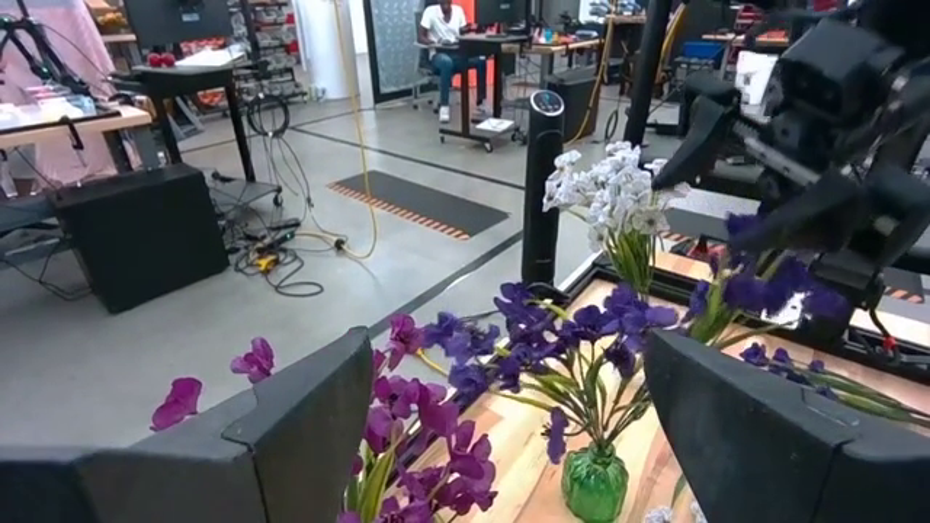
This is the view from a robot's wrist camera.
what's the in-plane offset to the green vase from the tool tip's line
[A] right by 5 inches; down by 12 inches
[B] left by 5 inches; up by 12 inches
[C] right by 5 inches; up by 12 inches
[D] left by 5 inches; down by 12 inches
A
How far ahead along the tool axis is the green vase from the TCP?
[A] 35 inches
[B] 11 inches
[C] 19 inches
B
